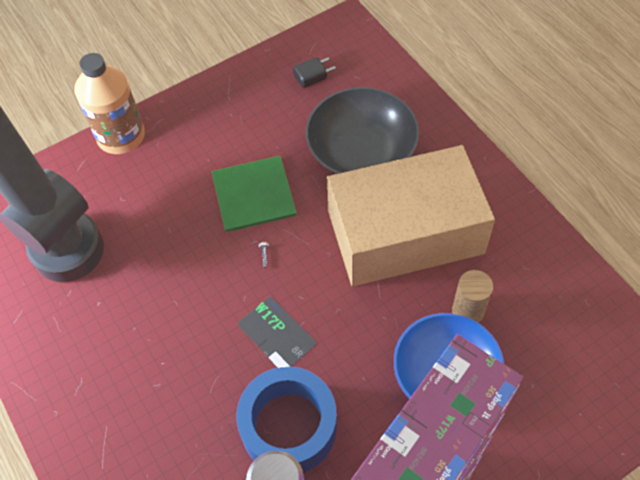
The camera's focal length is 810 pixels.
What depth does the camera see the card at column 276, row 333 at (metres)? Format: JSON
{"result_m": 0.969}

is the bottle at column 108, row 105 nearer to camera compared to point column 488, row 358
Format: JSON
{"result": false}

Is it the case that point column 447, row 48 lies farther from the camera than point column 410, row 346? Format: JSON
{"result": true}

